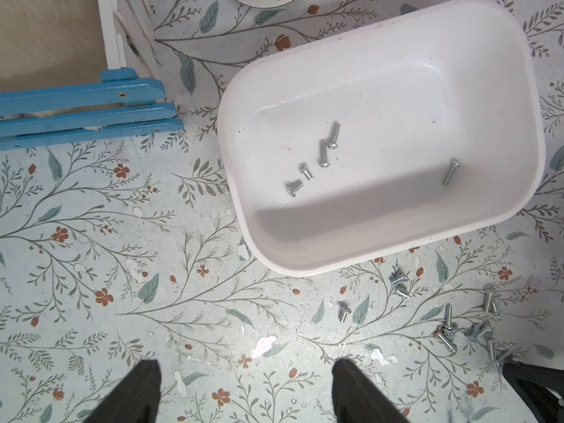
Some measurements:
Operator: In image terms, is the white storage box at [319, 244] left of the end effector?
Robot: no
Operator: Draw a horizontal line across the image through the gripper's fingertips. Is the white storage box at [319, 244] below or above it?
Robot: Above.
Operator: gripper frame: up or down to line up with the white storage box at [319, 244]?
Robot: Down.
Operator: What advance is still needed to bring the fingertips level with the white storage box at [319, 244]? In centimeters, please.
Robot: 16.9cm forward.
